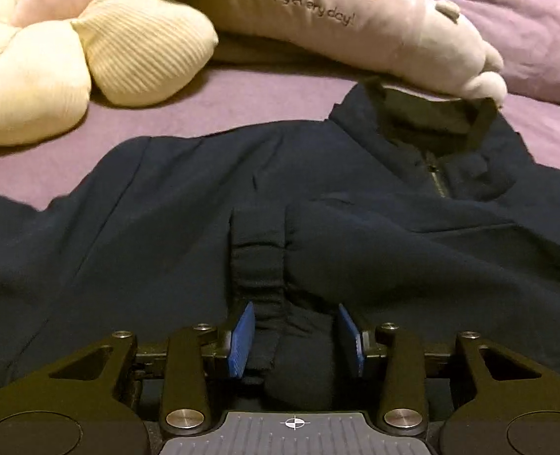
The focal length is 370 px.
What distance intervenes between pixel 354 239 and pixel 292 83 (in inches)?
13.12

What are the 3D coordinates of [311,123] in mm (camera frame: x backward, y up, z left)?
(-268, 77, -23)

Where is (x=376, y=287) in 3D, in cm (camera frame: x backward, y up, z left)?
(-14.4, -2.4, -3.8)

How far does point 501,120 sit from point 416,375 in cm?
32.4

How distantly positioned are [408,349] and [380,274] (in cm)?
5.9

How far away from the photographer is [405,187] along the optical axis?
23.5 cm

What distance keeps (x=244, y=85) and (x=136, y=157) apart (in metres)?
0.241

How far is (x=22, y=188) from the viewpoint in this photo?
24.9cm

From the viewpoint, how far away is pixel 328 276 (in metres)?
0.147

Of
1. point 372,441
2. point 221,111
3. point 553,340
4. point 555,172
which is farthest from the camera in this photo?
point 221,111

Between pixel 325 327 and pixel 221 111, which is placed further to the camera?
pixel 221 111

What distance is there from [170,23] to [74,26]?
0.133 m

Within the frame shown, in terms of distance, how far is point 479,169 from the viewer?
0.260m

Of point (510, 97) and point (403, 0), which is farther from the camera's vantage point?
point (510, 97)

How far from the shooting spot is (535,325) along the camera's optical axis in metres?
0.125

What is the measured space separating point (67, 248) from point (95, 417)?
0.128 meters

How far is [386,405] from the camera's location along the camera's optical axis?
64 millimetres

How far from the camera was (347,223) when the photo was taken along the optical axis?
0.156 metres

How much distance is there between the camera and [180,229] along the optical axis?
185mm

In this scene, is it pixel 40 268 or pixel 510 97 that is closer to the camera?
pixel 40 268

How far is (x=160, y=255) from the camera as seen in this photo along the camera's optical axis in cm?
17.2

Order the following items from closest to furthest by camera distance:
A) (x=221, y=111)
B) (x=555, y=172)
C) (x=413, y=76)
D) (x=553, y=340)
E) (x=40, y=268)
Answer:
(x=553, y=340) → (x=40, y=268) → (x=555, y=172) → (x=221, y=111) → (x=413, y=76)

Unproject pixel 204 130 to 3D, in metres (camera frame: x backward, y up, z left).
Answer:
(-0.333, 0.090, 0.071)
